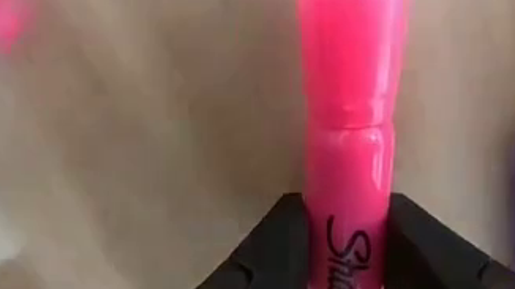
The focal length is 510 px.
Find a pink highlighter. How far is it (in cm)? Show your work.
Location: (354, 7)
Opposite edges: (305, 180), (390, 180)
Apparent size = 390 - 305 = 85 px
Real size ≈ 1.5 cm
Distance from the camera = focal length · real size / apparent size = 510 · 1.5 / 85 = 9.0 cm
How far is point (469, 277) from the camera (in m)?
0.07
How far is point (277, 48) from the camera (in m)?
0.10
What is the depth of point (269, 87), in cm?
10.7
